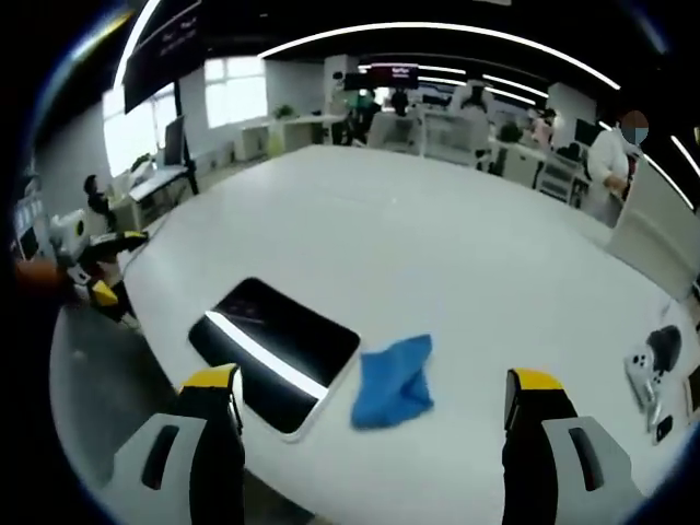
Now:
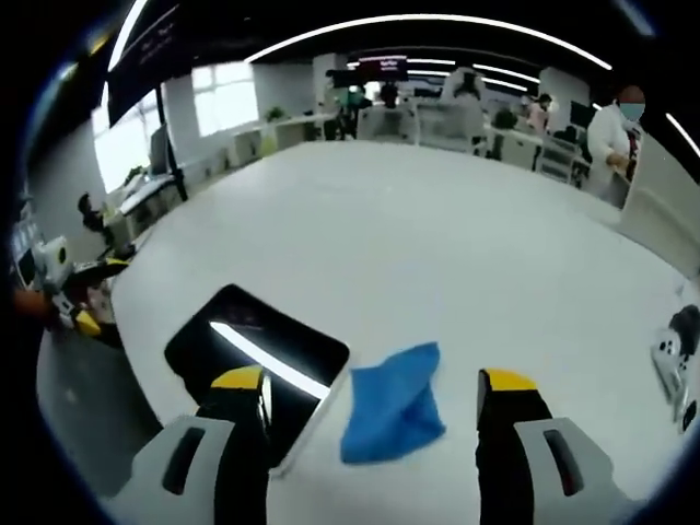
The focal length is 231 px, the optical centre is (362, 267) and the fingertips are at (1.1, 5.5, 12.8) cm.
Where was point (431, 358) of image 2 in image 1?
[425, 346]
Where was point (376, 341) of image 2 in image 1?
[381, 332]
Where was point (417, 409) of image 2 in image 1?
[412, 387]
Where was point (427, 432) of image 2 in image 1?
[418, 405]
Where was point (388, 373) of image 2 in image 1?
[392, 357]
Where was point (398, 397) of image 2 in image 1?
[399, 376]
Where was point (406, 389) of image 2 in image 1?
[405, 371]
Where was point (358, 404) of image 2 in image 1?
[366, 380]
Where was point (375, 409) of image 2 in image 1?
[380, 385]
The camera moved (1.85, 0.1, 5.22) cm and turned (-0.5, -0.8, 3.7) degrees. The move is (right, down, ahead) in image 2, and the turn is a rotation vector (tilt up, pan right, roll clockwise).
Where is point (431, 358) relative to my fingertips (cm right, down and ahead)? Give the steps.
In image 1: (425, 346)
Lens distortion: small
Corrected for the turn = (425, 346) rotated by (0.5, 0.8, -3.7) degrees = (433, 340)
Shift in y = 340 - 358 = -18 px
Pixels from centre = 340 - 267 = 73 px
Depth = (focal length * move down - pixels from centre * move ahead) / shift = (231 * 0.1 - 73 * 5.22) / (-18) = (23.1 - 381.06) / (-18) = -357.96 / (-18) = 19.9 cm
Right of the camera: about 6.5 cm
Down from the camera: about 8.6 cm
Offset = (right, down, depth) - fingertips = (6.5, 8.6, 19.9) - (1.1, 5.5, 12.8) = (5.4, 3.1, 7.1) cm
Would the fingertips close on that exact spot? no
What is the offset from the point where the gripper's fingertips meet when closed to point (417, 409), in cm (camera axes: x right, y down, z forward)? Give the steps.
In image 1: (412, 387)
Lens distortion: too large to triangulate
Depth by eye: about 16.5 cm
Right of the camera: about 4.7 cm
Down from the camera: about 12.1 cm
Offset = (right, down, depth) - fingertips = (4.7, 12.1, 16.5) - (1.1, 5.5, 12.8) = (3.6, 6.6, 3.7) cm
Would the fingertips close on that exact spot? no
